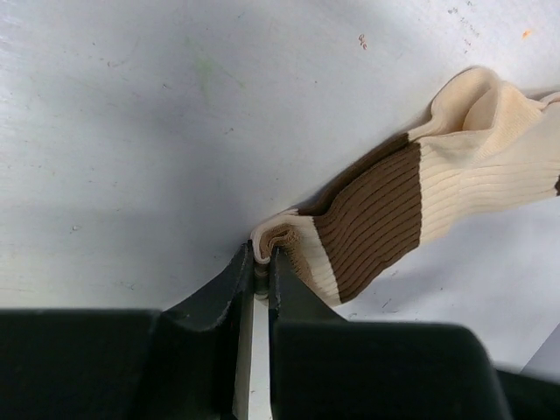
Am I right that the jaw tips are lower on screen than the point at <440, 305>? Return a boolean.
false

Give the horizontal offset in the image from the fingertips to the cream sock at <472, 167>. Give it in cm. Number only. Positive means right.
+11.1

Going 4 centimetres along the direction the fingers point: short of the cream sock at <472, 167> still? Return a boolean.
true

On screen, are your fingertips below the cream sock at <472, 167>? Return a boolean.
true

